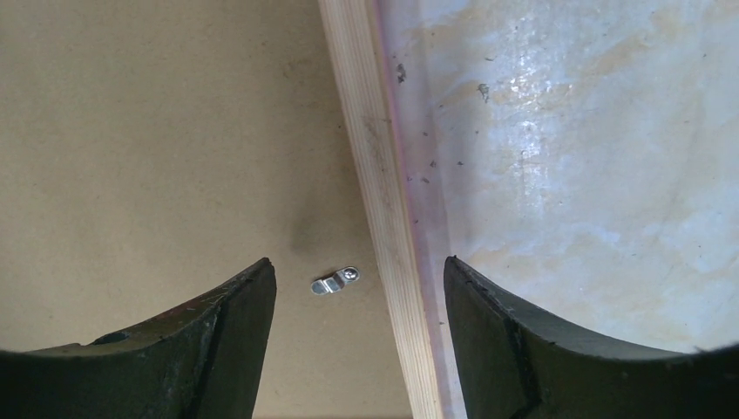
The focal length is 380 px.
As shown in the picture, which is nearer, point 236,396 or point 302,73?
point 236,396

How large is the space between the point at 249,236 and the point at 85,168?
7.8 cm

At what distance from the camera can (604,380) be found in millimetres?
49

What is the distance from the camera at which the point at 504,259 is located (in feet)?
0.53

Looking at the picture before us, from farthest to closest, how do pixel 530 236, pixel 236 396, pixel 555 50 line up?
pixel 530 236 > pixel 555 50 > pixel 236 396

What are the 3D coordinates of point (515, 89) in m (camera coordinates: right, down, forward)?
(0.051, -0.043, 0.130)

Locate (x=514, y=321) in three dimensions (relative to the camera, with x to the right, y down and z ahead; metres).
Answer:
(0.032, 0.024, 0.084)

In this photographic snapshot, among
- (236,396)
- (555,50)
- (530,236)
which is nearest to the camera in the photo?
(236,396)

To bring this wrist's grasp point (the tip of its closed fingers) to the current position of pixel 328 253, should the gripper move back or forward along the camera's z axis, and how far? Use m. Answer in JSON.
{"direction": "forward", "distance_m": 0.021}

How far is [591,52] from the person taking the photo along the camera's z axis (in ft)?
0.40

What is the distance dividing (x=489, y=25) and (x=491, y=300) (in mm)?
88

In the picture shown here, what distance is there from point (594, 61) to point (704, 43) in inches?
1.26

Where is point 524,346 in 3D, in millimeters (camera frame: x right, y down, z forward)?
(30, 26, 74)

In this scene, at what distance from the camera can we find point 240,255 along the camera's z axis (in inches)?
6.93

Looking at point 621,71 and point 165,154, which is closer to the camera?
point 621,71

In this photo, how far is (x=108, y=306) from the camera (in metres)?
0.20

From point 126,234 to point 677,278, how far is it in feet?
0.81

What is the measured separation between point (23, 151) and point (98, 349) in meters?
0.16

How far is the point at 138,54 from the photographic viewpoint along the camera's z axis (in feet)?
0.46

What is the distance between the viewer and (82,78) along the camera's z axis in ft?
0.48

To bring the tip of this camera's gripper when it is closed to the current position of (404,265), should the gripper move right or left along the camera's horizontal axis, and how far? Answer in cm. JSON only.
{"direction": "right", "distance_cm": 2.0}

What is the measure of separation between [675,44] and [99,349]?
171mm

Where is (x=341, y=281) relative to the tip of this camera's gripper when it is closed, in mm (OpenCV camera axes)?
(-9, 12, 27)

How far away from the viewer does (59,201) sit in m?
0.17

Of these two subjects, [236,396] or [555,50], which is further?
[555,50]

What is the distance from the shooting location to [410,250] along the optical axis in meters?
0.16

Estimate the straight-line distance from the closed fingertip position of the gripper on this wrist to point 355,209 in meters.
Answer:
0.02
